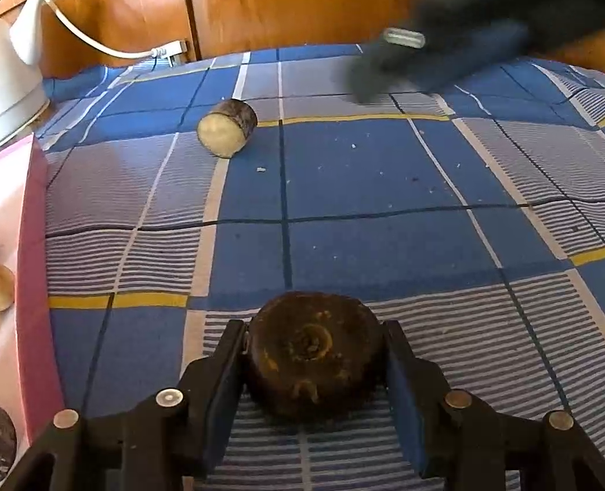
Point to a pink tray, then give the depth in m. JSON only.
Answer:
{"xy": [29, 239], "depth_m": 0.138}

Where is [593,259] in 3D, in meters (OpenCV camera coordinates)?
(0.152, 0.008, 0.141)

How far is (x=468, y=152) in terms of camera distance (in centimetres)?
21.5

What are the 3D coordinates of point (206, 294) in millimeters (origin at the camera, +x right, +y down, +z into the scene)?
(-39, 20, 142)

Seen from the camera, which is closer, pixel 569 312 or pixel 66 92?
pixel 569 312

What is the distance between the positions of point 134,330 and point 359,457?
9.5 cm

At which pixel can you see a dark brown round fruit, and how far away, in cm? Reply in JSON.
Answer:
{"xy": [314, 352], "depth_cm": 9.6}

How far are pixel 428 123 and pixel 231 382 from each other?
0.232 m

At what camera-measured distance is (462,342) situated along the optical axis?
0.394ft

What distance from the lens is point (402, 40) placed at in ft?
0.297

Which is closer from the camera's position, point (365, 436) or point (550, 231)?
point (365, 436)

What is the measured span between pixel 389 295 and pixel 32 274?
0.515 ft

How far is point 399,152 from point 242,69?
0.737 ft

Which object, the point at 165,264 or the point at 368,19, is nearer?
the point at 165,264

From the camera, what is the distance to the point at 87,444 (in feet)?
0.194

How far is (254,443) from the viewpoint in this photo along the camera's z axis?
0.097m

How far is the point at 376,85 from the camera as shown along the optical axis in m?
0.112

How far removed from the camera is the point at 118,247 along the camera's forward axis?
161 mm

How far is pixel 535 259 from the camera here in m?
0.146
